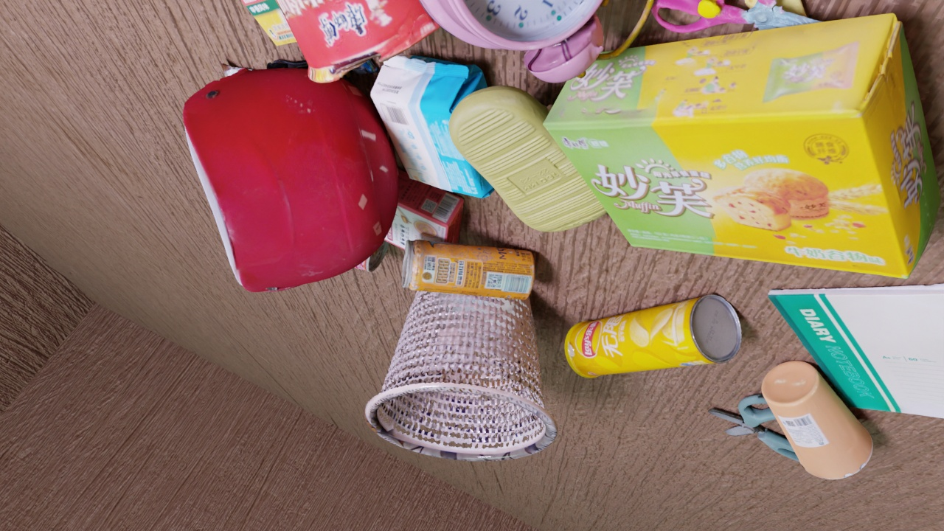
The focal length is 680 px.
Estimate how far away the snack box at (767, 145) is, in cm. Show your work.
Opposite edges: (544, 125), (927, 127)
Real span across the view ~ 25.7 cm
Span in pixels = sqrt((927 - 544)**2 + (127 - 125)**2) = 383 px
Distance = focal length * real span / span in pixels = 680 * 25.7 / 383 = 45.6 cm
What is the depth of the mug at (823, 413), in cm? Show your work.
Opposite edges: (771, 369), (857, 473)
Real span across the view ~ 14.4 cm
Span in pixels = sqrt((857 - 771)**2 + (473 - 369)**2) = 135 px
Distance = focal length * real span / span in pixels = 680 * 14.4 / 135 = 72.5 cm
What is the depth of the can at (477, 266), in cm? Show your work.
Opposite edges: (403, 264), (534, 276)
Real span across the view ~ 15.0 cm
Span in pixels = sqrt((534 - 403)**2 + (276 - 264)**2) = 132 px
Distance = focal length * real span / span in pixels = 680 * 15.0 / 132 = 77.3 cm
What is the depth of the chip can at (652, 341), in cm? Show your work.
Opposite edges: (566, 358), (740, 323)
Real span across the view ~ 20.0 cm
Span in pixels = sqrt((740 - 566)**2 + (358 - 323)**2) = 177 px
Distance = focal length * real span / span in pixels = 680 * 20.0 / 177 = 76.8 cm
